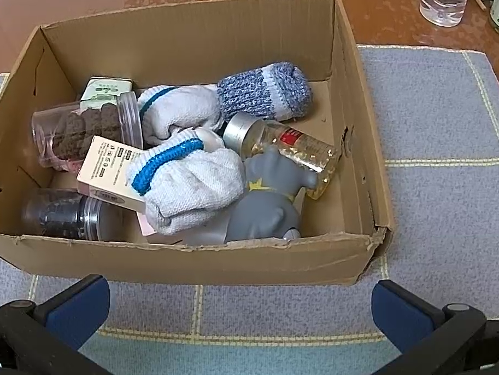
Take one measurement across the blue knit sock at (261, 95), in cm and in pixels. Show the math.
True size ≈ 7.8 cm
Edge pixels: (219, 105), (308, 85)
Apparent size = √((308 − 219)² + (105 − 85)²) = 91 px
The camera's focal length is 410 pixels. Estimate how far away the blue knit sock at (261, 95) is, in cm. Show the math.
Distance from the camera = focal length × true size ÷ apparent size = 410 × 7.8 ÷ 91 = 35.1 cm
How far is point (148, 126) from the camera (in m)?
0.34
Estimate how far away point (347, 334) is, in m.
0.28
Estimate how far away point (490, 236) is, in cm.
30.4
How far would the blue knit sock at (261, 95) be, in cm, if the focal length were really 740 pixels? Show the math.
Distance from the camera = focal length × true size ÷ apparent size = 740 × 7.8 ÷ 91 = 63.4 cm
